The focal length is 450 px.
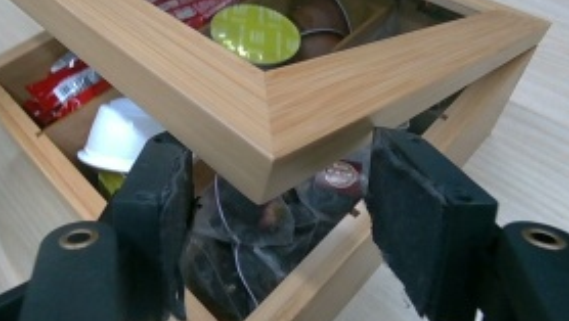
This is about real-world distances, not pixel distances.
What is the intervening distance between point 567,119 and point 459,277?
290 millimetres

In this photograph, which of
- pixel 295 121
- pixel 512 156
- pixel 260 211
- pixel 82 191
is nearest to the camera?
pixel 295 121

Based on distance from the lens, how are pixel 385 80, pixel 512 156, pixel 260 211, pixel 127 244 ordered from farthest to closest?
1. pixel 512 156
2. pixel 260 211
3. pixel 385 80
4. pixel 127 244

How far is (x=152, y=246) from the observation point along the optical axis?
0.069m

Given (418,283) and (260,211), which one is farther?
(260,211)

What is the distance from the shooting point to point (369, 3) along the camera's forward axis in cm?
28.8

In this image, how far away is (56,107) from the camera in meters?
0.226

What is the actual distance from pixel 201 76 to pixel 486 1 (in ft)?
0.720

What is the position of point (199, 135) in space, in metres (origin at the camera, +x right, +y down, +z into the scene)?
(-0.018, -0.005, 0.090)

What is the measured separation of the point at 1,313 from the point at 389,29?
0.256 metres

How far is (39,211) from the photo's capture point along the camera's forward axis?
268mm

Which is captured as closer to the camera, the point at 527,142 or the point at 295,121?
the point at 295,121

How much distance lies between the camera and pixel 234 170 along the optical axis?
0.088m

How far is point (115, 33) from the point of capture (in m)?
0.105

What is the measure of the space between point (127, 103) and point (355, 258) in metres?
0.131

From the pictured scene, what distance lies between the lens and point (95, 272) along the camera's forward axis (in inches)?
2.22

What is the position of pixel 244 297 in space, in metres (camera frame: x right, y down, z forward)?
(-0.019, 0.064, 0.212)

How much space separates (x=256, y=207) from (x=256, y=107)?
0.128m

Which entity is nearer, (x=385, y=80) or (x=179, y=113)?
(x=179, y=113)

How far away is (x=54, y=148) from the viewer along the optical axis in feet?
0.671

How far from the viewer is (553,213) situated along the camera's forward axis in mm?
270

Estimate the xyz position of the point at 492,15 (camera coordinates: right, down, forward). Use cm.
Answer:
(10.6, -7.5, 23.4)

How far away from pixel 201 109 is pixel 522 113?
292mm
